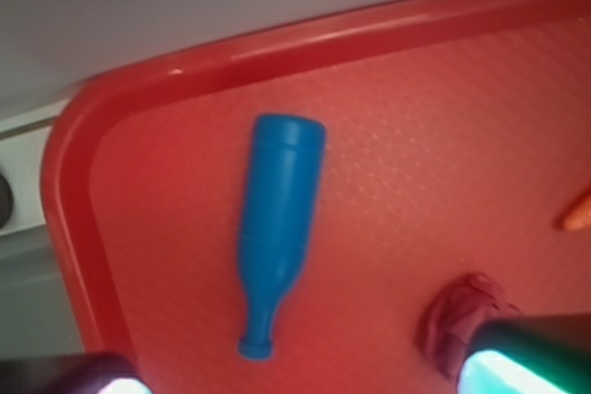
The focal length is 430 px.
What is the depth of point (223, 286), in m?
0.218
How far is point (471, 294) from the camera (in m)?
0.209
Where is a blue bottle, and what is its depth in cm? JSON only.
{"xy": [288, 143], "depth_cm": 18.5}
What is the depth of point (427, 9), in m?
0.194
